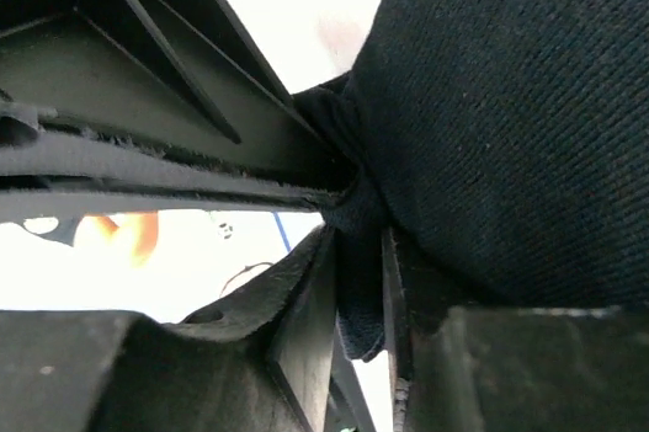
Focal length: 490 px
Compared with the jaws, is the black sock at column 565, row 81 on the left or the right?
Right.

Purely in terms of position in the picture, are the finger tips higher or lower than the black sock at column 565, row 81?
Lower.

